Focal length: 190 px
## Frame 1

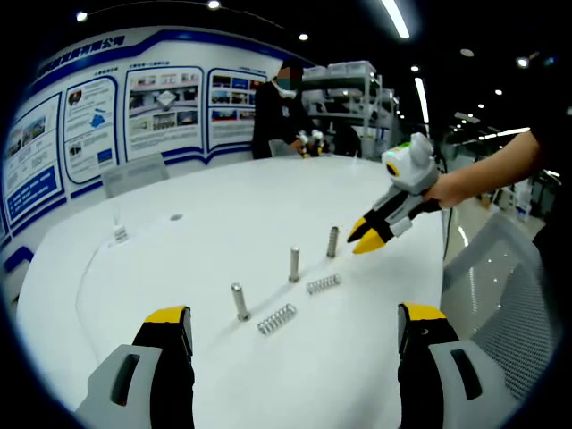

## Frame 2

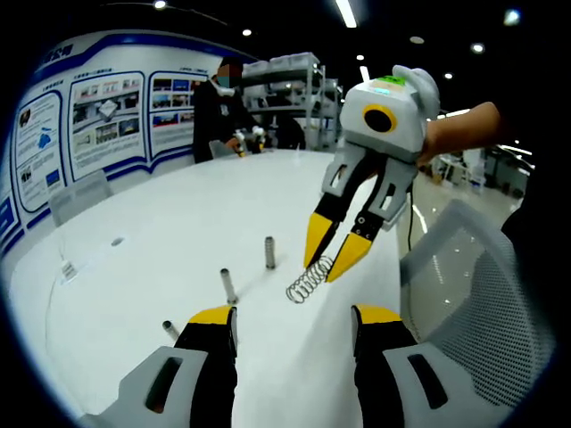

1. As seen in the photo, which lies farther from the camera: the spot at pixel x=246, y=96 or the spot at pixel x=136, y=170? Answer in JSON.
{"answer": "spot at pixel x=246, y=96"}
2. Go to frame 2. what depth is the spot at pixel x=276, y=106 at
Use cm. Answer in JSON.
{"answer_cm": 209.4}
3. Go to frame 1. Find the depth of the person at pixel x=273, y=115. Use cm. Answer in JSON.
{"answer_cm": 137.4}
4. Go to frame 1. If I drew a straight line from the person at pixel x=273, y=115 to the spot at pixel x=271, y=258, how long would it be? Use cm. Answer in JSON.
{"answer_cm": 139.2}
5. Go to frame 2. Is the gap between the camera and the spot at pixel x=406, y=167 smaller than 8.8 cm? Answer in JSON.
{"answer": false}
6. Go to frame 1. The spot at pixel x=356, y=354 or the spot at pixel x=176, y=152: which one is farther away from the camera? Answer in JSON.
{"answer": "spot at pixel x=176, y=152"}
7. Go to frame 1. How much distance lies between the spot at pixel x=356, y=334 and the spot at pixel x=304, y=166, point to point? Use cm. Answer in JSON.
{"answer_cm": 101.3}
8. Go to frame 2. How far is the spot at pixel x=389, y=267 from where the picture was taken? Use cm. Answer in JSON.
{"answer_cm": 30.1}
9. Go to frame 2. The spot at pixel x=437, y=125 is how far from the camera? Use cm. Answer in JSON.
{"answer_cm": 16.7}
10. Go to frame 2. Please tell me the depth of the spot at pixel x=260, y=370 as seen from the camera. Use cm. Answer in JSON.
{"answer_cm": 15.2}
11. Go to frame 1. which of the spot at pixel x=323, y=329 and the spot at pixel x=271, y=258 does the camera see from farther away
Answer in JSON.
{"answer": "spot at pixel x=271, y=258"}
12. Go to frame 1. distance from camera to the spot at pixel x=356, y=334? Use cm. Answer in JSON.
{"answer_cm": 18.8}
